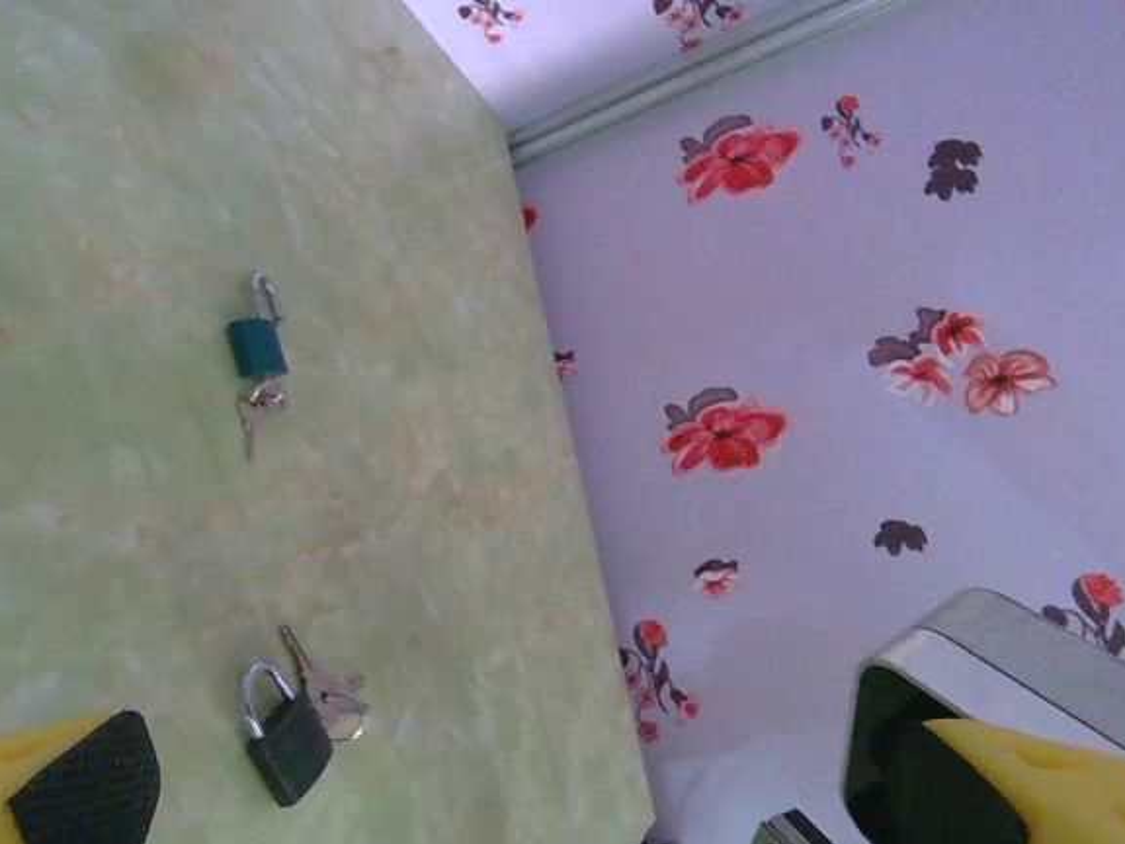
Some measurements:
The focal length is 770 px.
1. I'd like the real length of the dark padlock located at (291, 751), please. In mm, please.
50 millimetres
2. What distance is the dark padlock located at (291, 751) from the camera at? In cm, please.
28.5 centimetres
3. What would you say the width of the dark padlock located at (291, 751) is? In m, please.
0.031 metres
